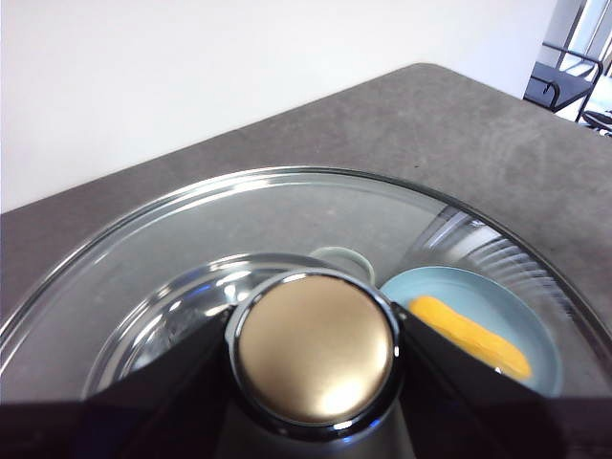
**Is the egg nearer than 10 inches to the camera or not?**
I can't answer that: there isn't an egg in the photo.

**Along the viewing direction, how far away is the plate? A rough figure will do.**
That's 21 inches.

